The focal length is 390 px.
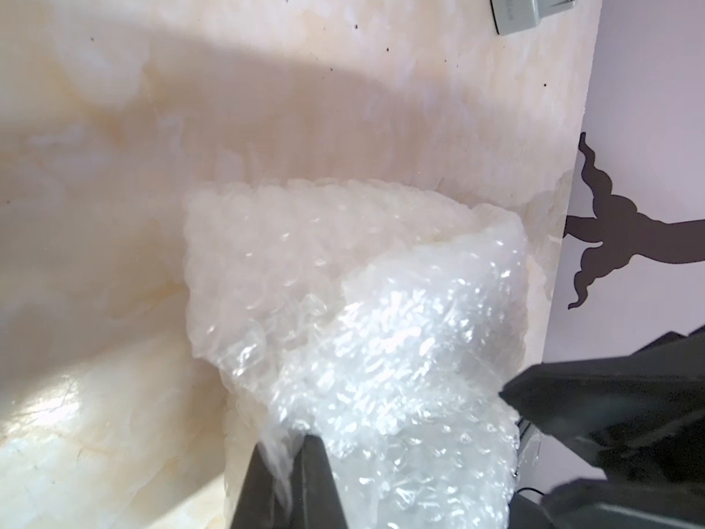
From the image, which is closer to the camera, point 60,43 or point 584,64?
point 60,43

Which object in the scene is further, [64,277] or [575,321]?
[575,321]

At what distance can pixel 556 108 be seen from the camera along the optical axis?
461mm

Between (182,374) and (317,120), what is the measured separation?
104 millimetres

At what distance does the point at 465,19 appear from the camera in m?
0.25

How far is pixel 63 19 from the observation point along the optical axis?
77mm

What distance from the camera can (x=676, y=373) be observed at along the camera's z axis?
0.436 feet

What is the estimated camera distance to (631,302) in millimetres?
644

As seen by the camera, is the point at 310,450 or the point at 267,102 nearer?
the point at 310,450

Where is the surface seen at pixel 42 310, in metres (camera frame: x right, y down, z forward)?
(-0.078, 0.011, 0.085)

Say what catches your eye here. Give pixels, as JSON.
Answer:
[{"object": "bubble wrap", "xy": [381, 333]}]

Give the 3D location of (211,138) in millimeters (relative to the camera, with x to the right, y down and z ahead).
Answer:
(-45, -38, 116)

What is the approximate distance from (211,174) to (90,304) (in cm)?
5.1

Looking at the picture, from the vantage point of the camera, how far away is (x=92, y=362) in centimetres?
9.8

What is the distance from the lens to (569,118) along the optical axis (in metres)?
0.52

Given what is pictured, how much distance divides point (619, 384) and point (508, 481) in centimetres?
5.5

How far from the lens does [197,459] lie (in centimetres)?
13.6

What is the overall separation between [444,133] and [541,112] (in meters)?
0.22
